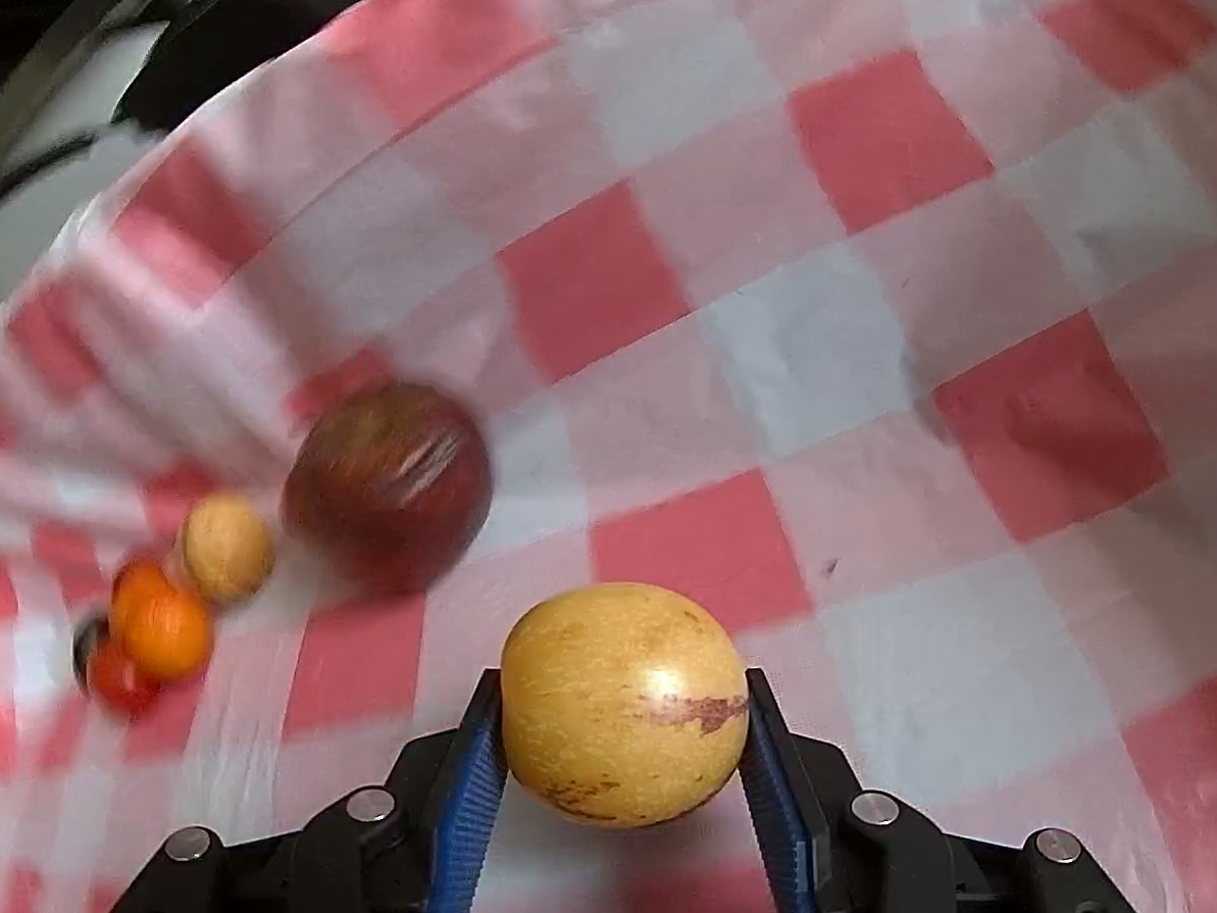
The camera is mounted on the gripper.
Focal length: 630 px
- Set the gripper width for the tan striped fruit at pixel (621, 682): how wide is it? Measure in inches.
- 1.6 inches
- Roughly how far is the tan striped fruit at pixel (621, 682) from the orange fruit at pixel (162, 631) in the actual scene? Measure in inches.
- 8.1 inches
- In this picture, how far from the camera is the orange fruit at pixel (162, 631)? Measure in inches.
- 7.6 inches
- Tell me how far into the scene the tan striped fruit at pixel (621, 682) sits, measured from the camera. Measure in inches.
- 3.7 inches
